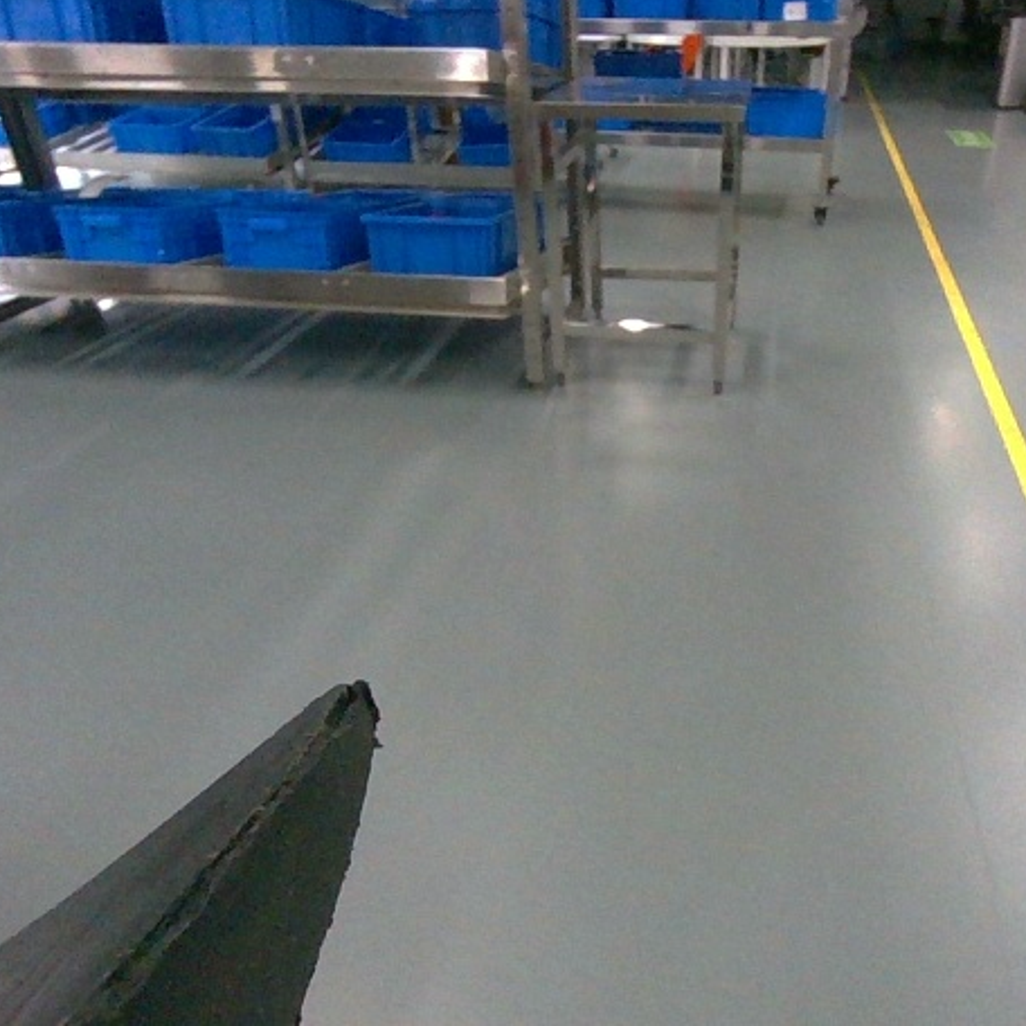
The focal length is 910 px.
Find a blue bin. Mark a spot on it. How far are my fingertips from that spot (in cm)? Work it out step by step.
Where the fingertips would meet: pixel (727, 710), depth ≈ 10.1 cm
Blue bin: pixel (439, 237), depth ≈ 233.8 cm
Forward = object depth - fingertip depth = 233.8 - 10.1 = 223.7 cm
Right of the fingertips ≈ -54.3 cm
Down from the fingertips ≈ -71.6 cm
Distance = √(forward² + right² + down²) = √(223.7² + (-54.3)² + (-71.6)²) = 241.1 cm
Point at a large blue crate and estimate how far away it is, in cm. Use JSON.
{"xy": [84, 7], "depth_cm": 215.6}
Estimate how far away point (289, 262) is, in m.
2.462
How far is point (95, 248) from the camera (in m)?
2.472
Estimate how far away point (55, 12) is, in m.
2.172
